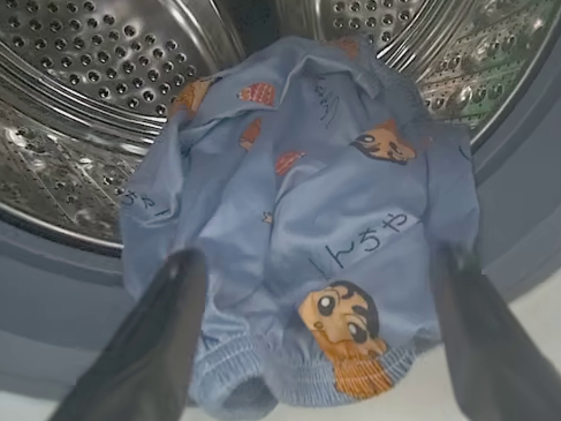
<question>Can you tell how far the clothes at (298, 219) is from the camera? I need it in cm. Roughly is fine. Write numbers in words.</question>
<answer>twenty-two centimetres</answer>
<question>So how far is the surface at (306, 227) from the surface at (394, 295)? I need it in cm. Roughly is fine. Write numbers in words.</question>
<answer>five centimetres</answer>
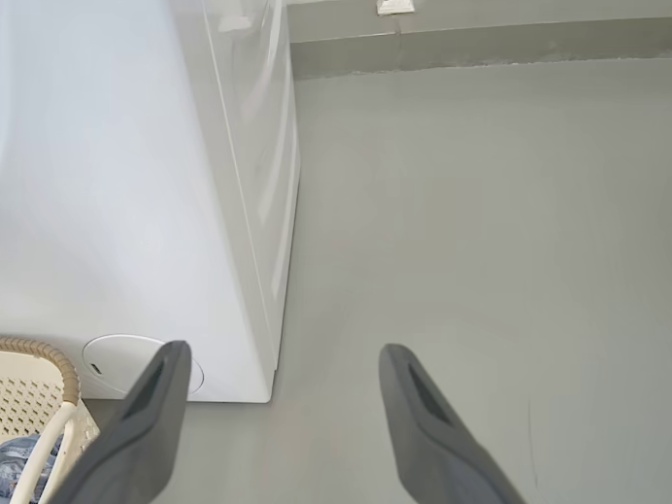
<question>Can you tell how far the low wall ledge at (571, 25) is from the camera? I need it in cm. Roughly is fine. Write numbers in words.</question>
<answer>eighty-seven centimetres</answer>
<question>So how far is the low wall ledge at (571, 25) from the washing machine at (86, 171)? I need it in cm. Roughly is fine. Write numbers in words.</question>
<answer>eighty-eight centimetres</answer>
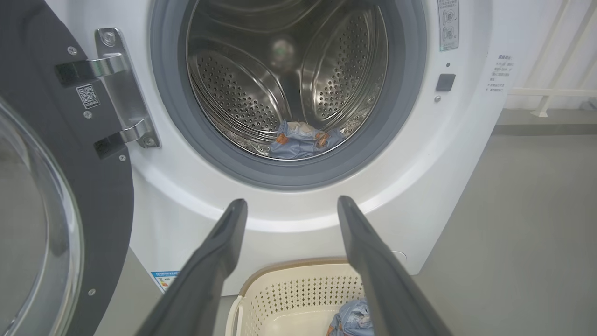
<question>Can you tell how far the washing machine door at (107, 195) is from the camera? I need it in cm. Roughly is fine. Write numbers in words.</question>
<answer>twenty-four centimetres</answer>
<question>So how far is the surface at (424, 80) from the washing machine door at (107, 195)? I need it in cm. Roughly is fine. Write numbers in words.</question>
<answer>forty-one centimetres</answer>
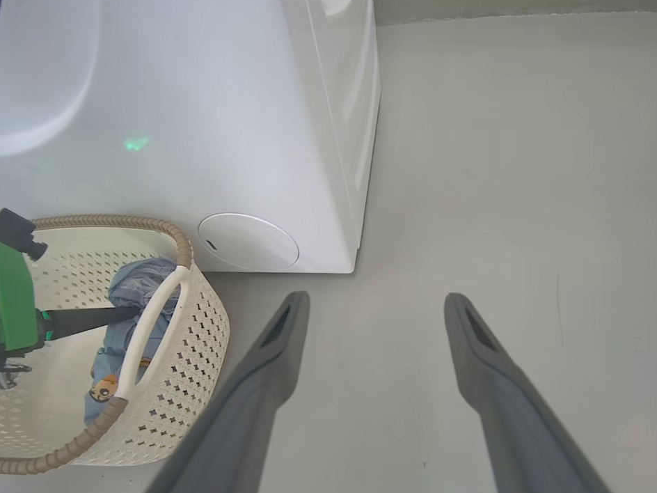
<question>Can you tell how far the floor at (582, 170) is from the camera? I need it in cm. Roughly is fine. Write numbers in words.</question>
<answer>forty-four centimetres</answer>
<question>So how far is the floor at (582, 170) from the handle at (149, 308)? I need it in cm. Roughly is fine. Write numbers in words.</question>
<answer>fifty-four centimetres</answer>
